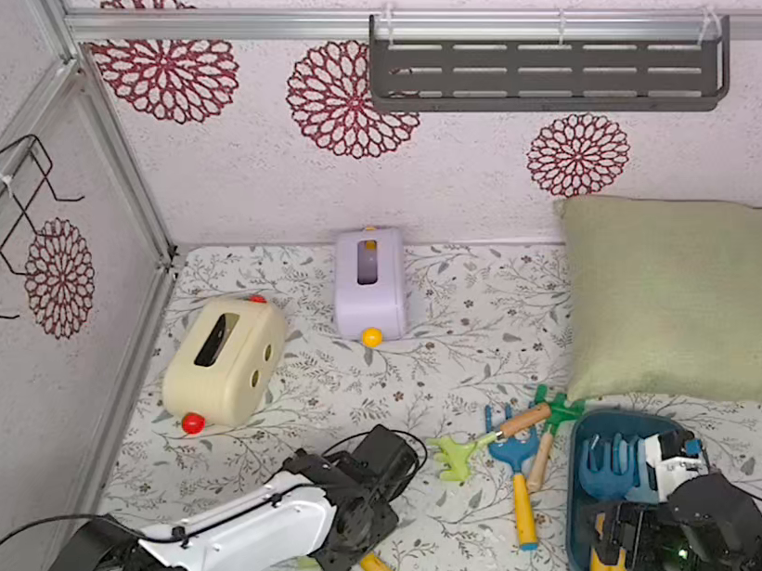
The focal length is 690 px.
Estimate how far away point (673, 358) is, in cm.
95.7
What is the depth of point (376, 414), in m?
1.023
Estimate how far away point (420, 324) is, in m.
1.133
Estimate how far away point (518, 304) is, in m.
1.163
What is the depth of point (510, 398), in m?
1.043
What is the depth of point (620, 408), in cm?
103.7
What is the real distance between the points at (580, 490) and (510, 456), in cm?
10.8
